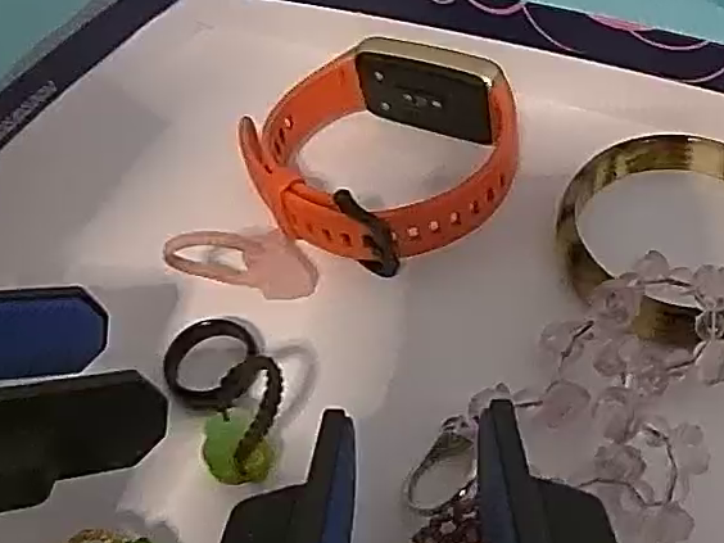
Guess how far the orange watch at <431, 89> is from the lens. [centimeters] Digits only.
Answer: 20.5
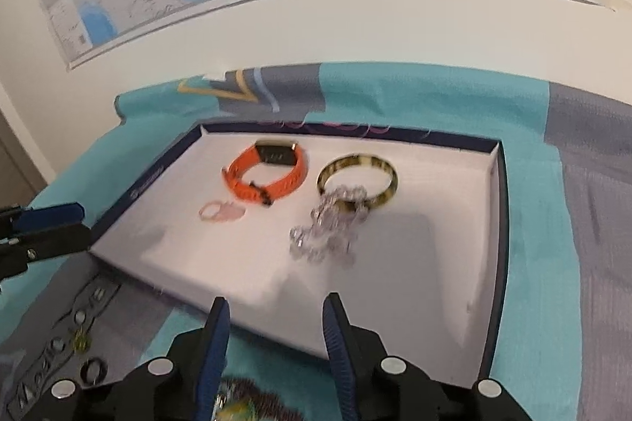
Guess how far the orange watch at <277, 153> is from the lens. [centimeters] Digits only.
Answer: 28.1
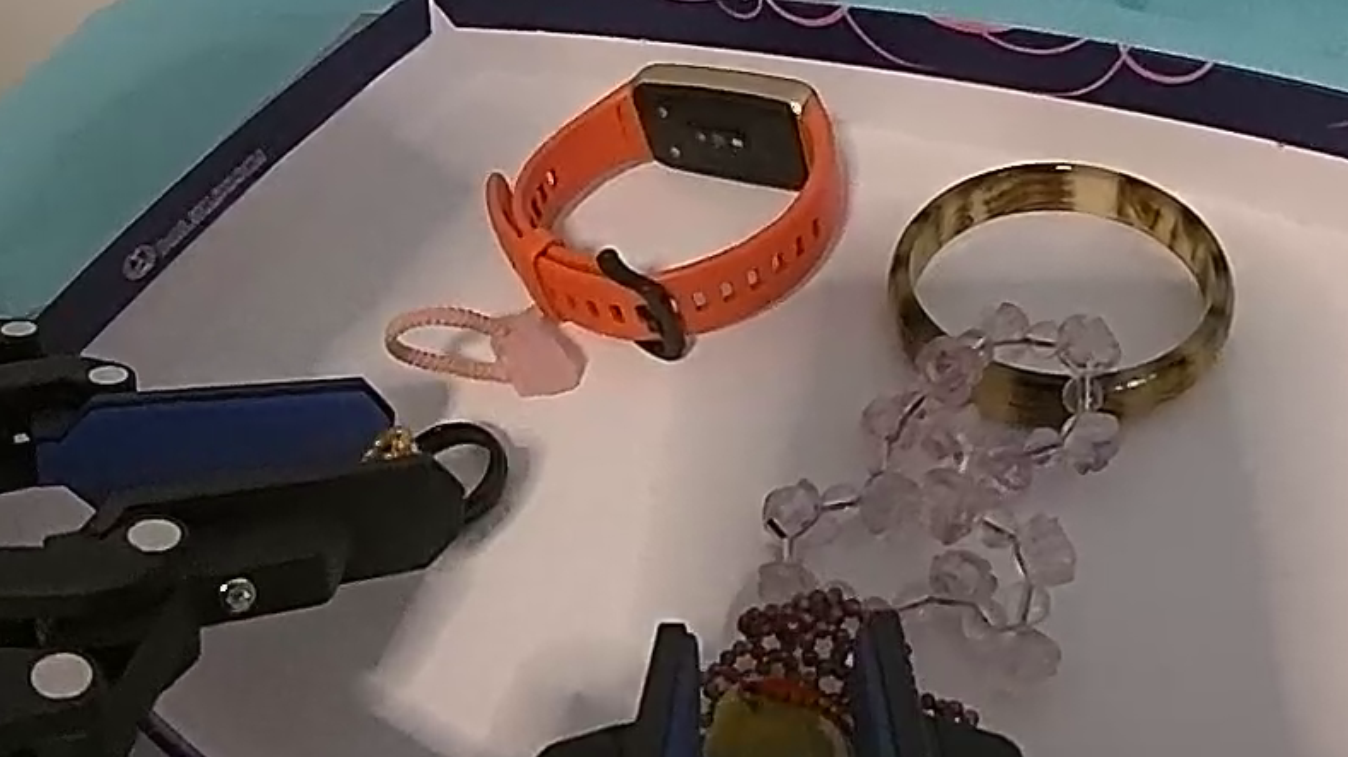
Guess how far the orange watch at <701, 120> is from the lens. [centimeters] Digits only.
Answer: 21.3
